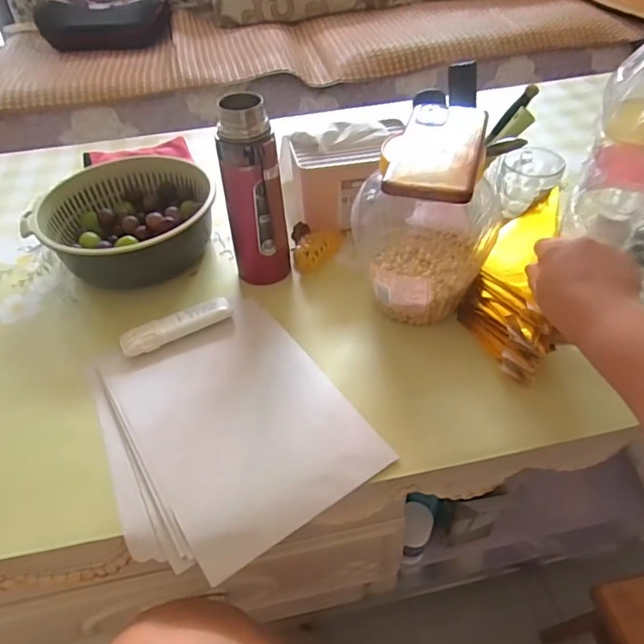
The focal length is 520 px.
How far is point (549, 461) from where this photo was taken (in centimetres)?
51.2

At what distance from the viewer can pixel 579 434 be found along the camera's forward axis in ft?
1.609

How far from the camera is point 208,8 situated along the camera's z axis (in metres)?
1.748

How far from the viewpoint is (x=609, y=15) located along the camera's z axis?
1.501 m

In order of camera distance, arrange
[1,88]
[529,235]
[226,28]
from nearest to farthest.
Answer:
[529,235] → [1,88] → [226,28]

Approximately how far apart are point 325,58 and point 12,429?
4.189 feet

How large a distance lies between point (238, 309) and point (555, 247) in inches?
13.65

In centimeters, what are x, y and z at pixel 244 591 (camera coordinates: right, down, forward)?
(-9.5, 33.1, 63.5)

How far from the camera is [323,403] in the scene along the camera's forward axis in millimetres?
516

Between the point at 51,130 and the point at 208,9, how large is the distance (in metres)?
0.767

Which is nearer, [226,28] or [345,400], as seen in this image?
[345,400]

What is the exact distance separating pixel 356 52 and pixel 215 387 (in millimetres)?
1254

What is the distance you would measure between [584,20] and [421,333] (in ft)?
4.693

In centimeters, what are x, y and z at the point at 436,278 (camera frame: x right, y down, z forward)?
(12.4, -4.7, 56.0)

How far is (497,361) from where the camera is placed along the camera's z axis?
0.540m

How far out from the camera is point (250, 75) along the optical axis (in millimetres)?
1348

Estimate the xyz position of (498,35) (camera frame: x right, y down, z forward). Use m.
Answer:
(0.486, -0.786, 1.420)

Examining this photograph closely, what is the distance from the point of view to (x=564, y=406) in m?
0.506

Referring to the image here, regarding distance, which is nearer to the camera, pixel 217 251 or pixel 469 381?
pixel 469 381

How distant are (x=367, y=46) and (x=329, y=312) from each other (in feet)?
3.810

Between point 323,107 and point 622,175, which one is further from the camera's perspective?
point 323,107

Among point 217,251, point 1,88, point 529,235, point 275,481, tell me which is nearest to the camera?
point 275,481

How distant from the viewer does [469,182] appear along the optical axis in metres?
0.439
